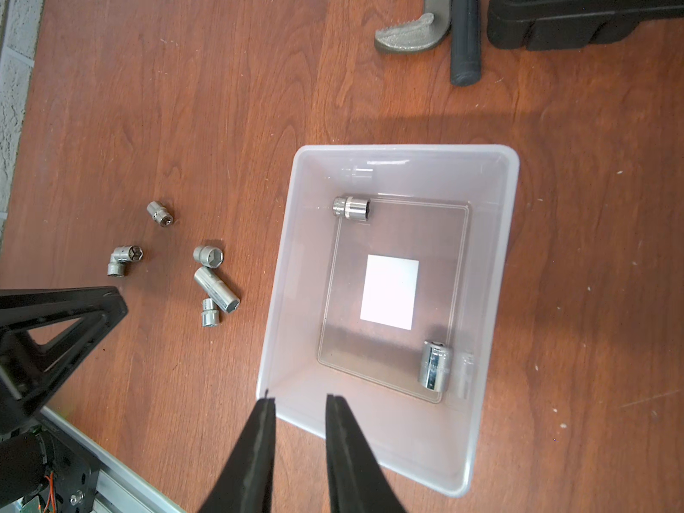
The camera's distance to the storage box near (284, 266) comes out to 16.6 cm.
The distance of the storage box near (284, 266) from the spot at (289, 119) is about 14.9 cm.
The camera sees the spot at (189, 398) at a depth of 26.4 cm.
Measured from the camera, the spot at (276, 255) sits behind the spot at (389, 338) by 3.3 cm.
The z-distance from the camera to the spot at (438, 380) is 18.7 cm.
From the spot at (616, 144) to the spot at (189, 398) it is 36.8 cm.
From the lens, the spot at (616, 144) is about 18.9 cm away.
